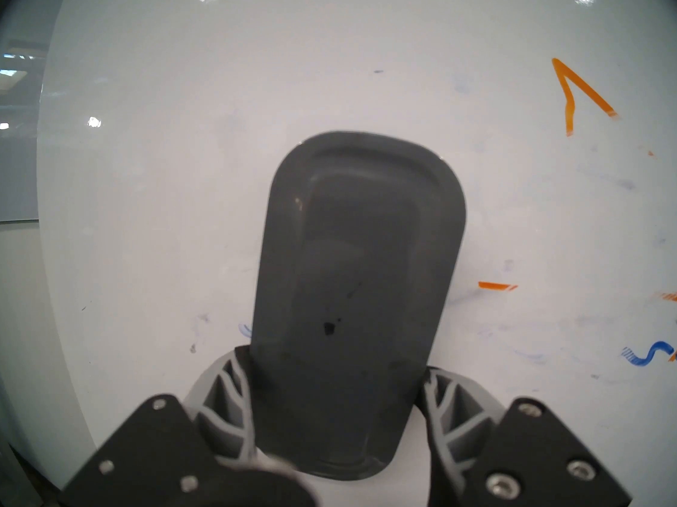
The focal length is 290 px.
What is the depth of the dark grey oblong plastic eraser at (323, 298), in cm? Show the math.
True size ≈ 6.3 cm
Edges: (257, 282), (437, 327)
Apparent size = sqrt((437 - 257)^2 + (327 - 282)^2) = 186 px
Distance from the camera = focal length * true size / apparent size = 290 * 6.3 / 186 = 9.8 cm
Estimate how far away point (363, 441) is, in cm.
10.5
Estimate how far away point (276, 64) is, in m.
0.097
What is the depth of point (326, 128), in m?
0.100
